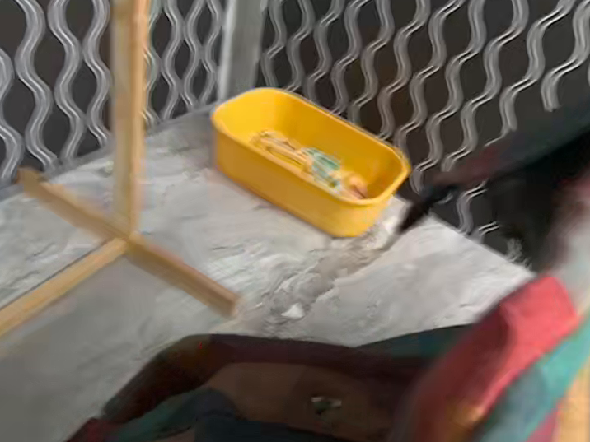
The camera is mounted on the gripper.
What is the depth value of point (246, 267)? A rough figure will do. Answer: About 62 cm from the camera.
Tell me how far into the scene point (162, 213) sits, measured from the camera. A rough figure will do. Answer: I'd estimate 66 cm.
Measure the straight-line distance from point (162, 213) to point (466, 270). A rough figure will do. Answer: approx 38 cm
